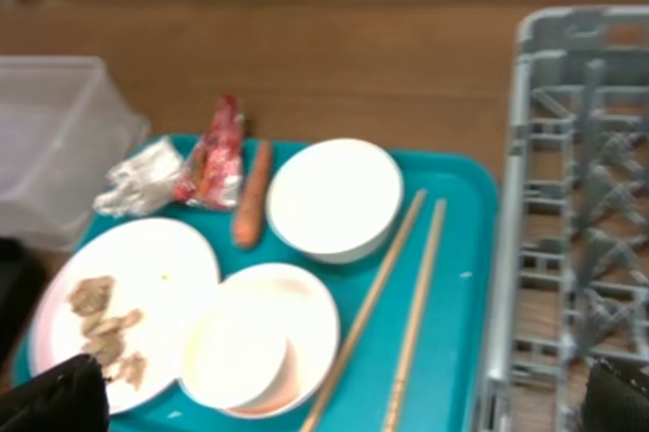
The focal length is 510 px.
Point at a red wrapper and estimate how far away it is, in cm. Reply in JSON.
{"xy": [208, 190], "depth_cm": 52.7}
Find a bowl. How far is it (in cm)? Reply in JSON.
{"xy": [336, 191], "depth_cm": 46.3}
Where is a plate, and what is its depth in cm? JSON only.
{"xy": [156, 255], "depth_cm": 50.0}
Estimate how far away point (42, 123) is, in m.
0.674
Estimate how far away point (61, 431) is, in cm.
8.1
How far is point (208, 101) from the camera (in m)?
0.630
